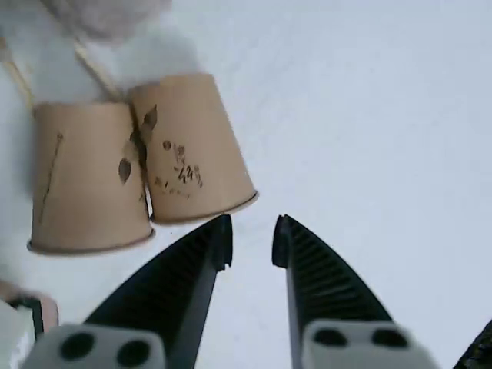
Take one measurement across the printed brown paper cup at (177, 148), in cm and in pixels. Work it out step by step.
Physical size ≈ 5.8 cm
Endpoints: (146, 155), (235, 137)
Size in pixels = sqrt((235 - 146)^2 + (155 - 137)^2) = 91 px
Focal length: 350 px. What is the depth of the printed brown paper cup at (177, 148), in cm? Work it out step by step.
Depth = focal length * physical size / size in pixels = 350 * 5.8 / 91 = 22.3 cm
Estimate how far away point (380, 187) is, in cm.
32.1
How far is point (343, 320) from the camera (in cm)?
8.6
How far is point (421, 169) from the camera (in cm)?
33.0
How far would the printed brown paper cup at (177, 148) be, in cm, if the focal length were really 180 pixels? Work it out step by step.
Depth = focal length * physical size / size in pixels = 180 * 5.8 / 91 = 11.5 cm
